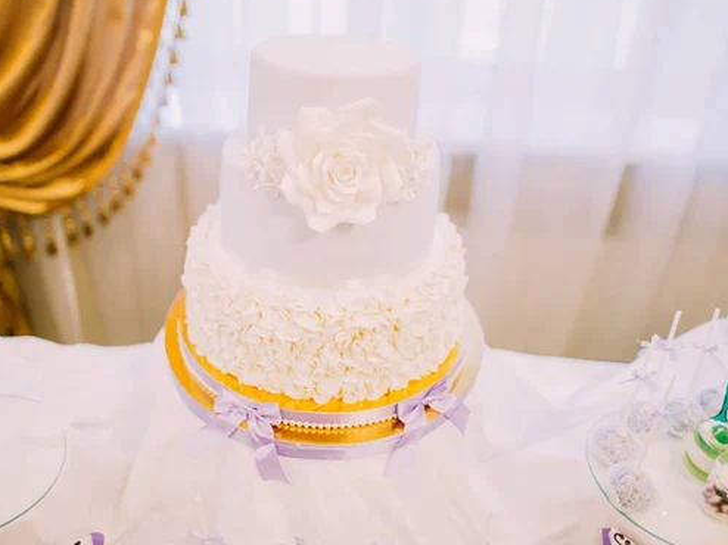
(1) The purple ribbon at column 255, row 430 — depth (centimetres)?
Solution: 74.5 cm, roughly.
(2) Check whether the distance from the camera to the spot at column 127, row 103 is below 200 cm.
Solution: yes
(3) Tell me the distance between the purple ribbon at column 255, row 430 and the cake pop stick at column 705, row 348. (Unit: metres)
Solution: Just about 0.431 m.
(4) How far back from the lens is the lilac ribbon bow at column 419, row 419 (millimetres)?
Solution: I'd say 768 mm.
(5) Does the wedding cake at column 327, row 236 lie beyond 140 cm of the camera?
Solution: no
